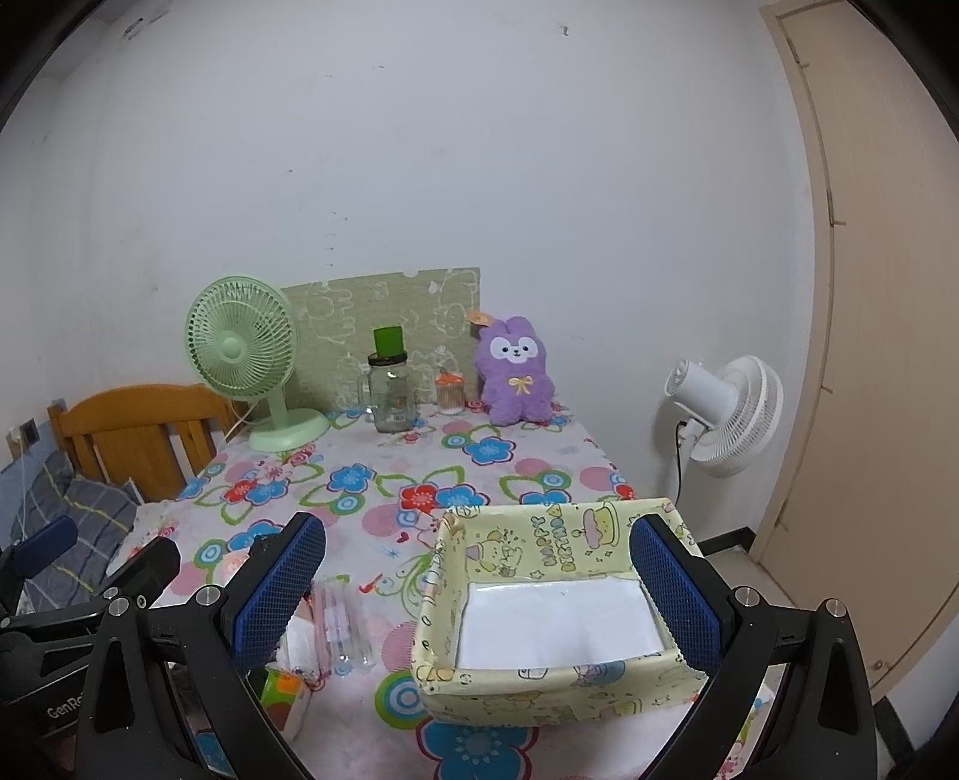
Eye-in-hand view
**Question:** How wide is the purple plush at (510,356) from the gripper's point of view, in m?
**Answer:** I'd estimate 0.118 m.

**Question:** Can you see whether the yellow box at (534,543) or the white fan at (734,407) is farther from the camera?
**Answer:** The white fan, it's more distant.

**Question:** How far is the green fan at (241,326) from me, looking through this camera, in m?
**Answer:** It's roughly 0.482 m from the lens.

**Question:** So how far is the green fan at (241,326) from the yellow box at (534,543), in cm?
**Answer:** About 51.7 cm apart.

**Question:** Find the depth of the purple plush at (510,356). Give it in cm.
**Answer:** It's roughly 67.7 cm from the lens.

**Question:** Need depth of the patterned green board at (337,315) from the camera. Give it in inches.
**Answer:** Depth: 28.1 in.

